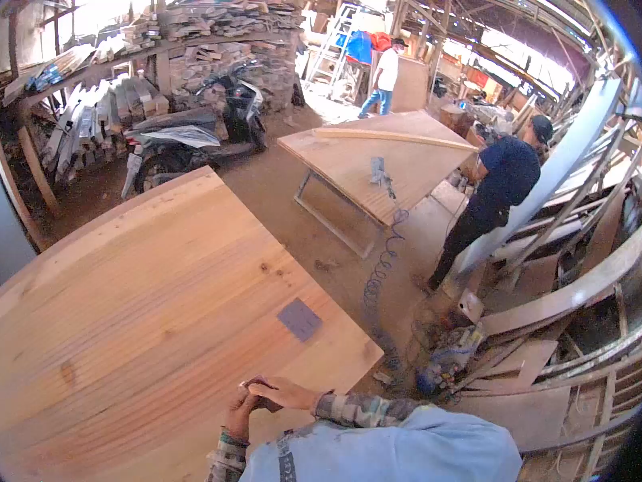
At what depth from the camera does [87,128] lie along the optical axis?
1.33 meters

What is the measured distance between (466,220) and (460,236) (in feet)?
0.47

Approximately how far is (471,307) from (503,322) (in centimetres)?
28.5

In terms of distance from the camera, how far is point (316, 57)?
384.6 cm

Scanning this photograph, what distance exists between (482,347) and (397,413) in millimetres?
1259

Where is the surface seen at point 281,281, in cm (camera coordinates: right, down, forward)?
(-12.8, 13.2, 78.7)

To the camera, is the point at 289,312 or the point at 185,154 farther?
the point at 185,154

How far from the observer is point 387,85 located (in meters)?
3.12

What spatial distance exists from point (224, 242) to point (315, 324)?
0.41 metres

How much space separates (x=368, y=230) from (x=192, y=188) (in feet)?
4.25

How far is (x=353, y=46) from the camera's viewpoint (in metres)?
3.38

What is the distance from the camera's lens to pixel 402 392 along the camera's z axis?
122.0cm

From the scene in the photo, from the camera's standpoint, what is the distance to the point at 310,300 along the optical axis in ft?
2.50

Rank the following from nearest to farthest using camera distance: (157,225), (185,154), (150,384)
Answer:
(150,384) → (157,225) → (185,154)

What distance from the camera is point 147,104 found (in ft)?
5.49

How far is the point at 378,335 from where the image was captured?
1.59 m

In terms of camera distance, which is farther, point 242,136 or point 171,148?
point 242,136

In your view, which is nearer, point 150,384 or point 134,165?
point 150,384

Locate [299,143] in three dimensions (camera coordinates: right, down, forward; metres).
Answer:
(-0.127, -0.612, 1.459)

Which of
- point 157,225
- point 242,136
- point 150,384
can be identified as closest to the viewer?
point 150,384

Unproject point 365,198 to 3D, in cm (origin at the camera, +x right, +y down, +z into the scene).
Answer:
(23.0, -21.7, 125.8)

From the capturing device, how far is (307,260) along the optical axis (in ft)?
5.82

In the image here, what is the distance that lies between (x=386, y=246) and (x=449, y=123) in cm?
294.4
